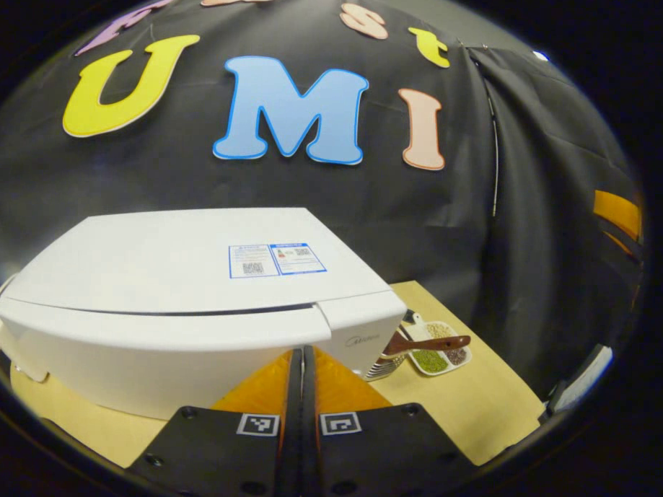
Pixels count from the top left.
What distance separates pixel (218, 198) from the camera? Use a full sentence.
Measured from the camera, pixel (218, 198) is 17.4 in away.
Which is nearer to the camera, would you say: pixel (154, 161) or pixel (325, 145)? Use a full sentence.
The nearer to the camera, of pixel (154, 161) and pixel (325, 145), is pixel (154, 161).
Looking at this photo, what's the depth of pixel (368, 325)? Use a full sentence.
Looking through the camera, pixel (368, 325) is about 6.7 in away.
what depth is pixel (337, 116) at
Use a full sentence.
The estimated depth of pixel (337, 116) from the camera is 18.2 in.
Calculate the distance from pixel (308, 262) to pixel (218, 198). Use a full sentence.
The straight-line distance between pixel (308, 262) and pixel (218, 198) is 13.4 in.
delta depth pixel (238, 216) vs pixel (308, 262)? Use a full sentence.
Pixel (238, 216) is more remote from the camera than pixel (308, 262) by 3.7 in.
